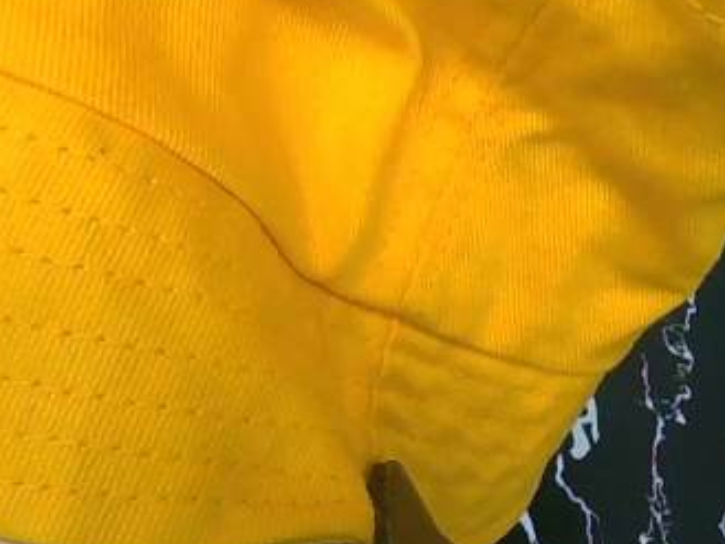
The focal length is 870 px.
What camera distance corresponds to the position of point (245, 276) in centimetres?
10.5

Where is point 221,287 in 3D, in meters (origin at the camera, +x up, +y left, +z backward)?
(-0.002, 0.016, -0.102)

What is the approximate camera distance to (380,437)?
128 millimetres

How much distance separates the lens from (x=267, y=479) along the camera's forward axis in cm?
10.2

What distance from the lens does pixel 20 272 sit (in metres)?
0.094

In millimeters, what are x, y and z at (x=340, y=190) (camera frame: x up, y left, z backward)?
(10, 3, -116)

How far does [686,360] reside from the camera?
364 mm

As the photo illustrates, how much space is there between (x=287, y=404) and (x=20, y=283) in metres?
0.033

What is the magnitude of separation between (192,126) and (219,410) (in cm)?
3.4

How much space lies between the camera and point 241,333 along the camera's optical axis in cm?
10.2

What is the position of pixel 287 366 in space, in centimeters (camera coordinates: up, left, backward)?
(-1.2, 0.9, -10.7)

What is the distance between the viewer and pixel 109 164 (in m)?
0.099

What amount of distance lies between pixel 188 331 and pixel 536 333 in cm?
5.2

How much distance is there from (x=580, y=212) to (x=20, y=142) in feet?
0.238

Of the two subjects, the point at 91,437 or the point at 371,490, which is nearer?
the point at 91,437

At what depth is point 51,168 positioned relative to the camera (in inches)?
3.78

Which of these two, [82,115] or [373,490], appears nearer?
[82,115]

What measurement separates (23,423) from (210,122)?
4.1 cm

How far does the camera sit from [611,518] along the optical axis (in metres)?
0.325

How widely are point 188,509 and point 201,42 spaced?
55 millimetres
